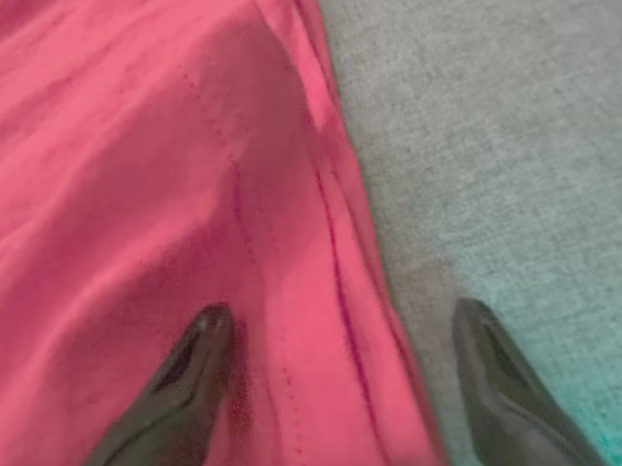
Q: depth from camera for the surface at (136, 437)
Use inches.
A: 3.1in
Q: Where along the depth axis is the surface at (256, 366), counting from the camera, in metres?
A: 0.102m
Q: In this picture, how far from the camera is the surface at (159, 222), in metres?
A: 0.109m
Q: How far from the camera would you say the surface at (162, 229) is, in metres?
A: 0.108m
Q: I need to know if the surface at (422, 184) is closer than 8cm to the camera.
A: no
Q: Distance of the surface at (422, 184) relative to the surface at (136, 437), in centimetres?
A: 7.3cm
